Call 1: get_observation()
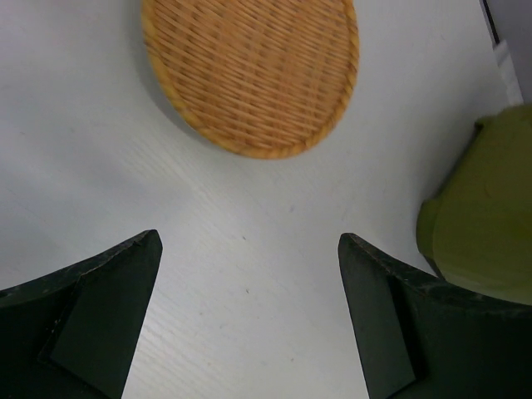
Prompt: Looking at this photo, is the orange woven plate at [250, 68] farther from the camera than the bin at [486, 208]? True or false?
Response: False.

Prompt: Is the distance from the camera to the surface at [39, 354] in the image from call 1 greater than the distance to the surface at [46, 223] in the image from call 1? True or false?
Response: False.

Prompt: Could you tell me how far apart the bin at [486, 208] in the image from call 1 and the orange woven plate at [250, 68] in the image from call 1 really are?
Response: Approx. 26.3 centimetres.

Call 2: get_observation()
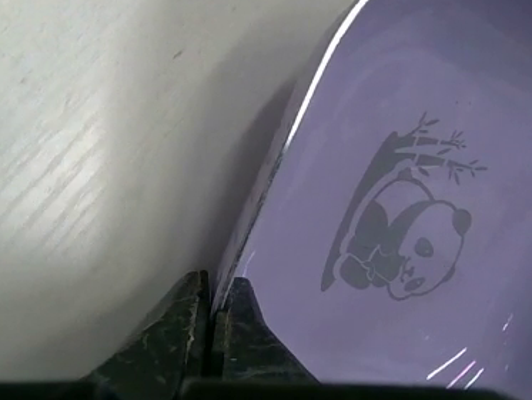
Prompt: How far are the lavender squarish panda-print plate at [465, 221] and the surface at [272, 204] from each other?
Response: Approx. 7.2 centimetres.

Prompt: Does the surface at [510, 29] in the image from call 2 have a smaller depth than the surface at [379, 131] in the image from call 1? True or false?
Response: True.

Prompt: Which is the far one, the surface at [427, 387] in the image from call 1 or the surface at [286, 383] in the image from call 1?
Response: The surface at [286, 383] in the image from call 1.

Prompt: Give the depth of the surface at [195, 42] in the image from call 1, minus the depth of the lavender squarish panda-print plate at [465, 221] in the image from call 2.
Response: 2.9 centimetres.

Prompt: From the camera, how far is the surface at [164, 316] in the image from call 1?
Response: Approx. 24.6 centimetres.

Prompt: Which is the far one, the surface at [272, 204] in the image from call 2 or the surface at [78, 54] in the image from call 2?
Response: The surface at [272, 204] in the image from call 2.

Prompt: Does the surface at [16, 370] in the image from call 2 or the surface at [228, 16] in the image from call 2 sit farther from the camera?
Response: The surface at [228, 16] in the image from call 2.

